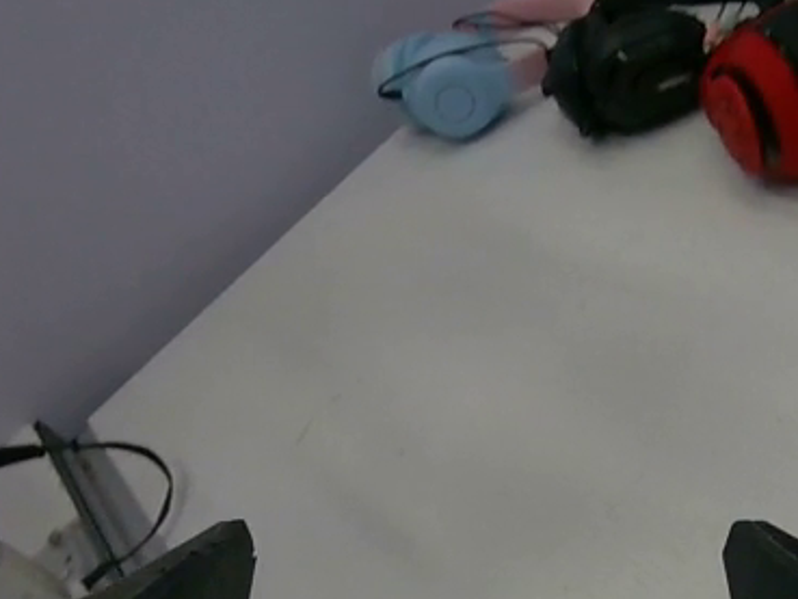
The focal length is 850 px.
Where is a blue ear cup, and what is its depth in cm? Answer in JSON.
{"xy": [455, 89], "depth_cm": 69.0}
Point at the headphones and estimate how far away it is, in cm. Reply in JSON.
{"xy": [628, 59], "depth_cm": 56.4}
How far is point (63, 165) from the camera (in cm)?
70.6
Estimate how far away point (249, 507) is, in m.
0.548
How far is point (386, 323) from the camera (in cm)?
61.1
